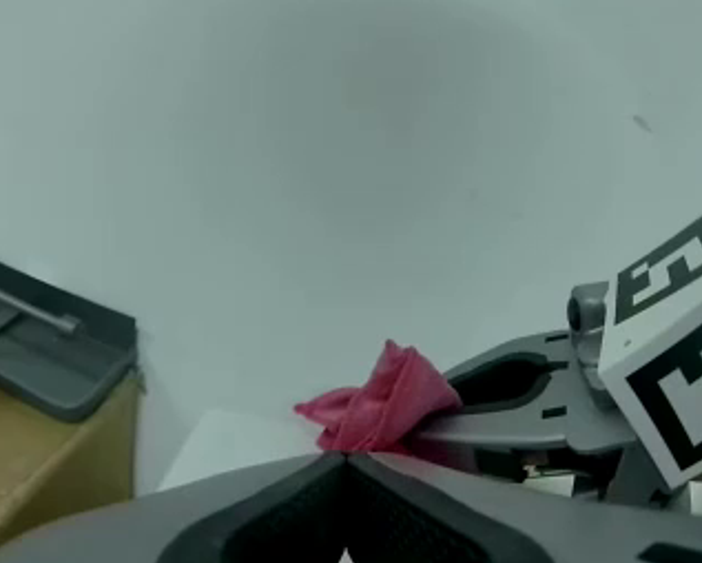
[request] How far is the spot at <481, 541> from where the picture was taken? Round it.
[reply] 5 centimetres
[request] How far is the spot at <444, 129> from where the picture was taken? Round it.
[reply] 26 centimetres
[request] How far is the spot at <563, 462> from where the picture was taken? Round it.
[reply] 13 centimetres
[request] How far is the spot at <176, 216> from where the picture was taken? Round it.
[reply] 27 centimetres
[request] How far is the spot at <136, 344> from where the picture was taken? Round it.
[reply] 29 centimetres
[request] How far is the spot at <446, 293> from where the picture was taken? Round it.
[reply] 29 centimetres
